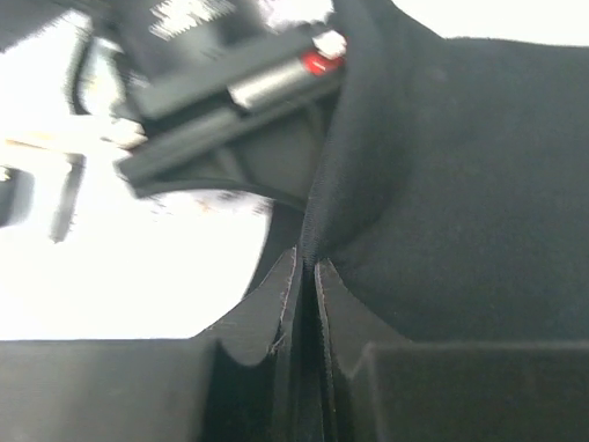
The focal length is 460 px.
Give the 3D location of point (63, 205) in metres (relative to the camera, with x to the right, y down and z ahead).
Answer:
(-0.097, -0.007, 0.192)

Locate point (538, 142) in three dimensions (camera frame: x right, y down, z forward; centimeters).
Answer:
(10.8, -3.4, 19.5)

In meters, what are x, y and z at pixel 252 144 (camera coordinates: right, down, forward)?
(-0.016, -0.030, 0.177)

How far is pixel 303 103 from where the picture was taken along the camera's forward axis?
17.3 cm

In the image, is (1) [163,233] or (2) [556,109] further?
(1) [163,233]

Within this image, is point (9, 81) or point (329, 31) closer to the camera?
point (329, 31)

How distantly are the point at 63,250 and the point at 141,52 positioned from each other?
5.77 inches

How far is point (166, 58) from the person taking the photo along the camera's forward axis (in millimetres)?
166

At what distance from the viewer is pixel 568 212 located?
0.634 feet

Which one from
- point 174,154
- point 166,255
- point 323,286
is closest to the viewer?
point 323,286

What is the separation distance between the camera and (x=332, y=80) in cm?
17.0

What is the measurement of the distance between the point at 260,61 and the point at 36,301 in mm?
203

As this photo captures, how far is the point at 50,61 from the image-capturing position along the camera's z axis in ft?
0.92

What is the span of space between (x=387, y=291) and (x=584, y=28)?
17.2 cm

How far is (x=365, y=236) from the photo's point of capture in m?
0.18

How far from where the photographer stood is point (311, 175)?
184mm

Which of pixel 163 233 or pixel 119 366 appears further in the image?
pixel 163 233

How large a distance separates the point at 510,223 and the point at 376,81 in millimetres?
85

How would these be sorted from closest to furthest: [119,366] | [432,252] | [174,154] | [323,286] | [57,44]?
[119,366], [323,286], [174,154], [432,252], [57,44]

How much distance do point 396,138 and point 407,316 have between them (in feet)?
0.24

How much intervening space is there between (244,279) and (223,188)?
8.3 cm

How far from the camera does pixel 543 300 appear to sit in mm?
192

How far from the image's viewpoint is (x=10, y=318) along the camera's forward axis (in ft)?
0.89
